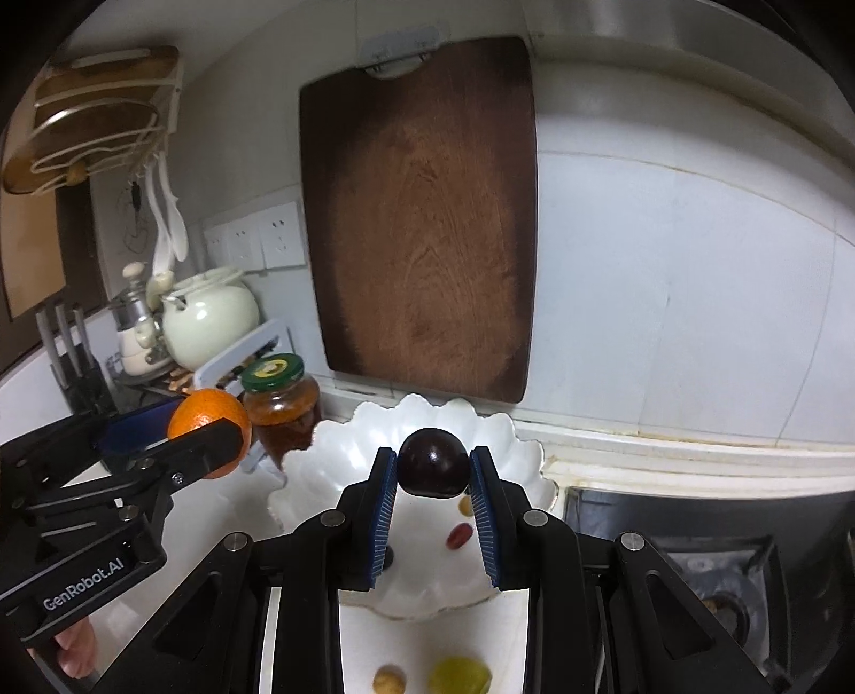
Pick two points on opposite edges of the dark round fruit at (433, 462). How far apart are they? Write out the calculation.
True span: about 2.6 cm
Opposite edges: (433, 428), (433, 497)
Span in the image = 497 - 428 = 69 px
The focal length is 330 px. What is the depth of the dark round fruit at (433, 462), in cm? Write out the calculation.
Depth = focal length * true span / span in the image = 330 * 2.6 / 69 = 12.4 cm
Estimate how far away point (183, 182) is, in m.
0.431
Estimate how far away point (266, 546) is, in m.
0.069
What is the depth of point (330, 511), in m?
0.080
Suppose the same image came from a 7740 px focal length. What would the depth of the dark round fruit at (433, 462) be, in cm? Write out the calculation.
Depth = focal length * true span / span in the image = 7740 * 2.6 / 69 = 291.7 cm
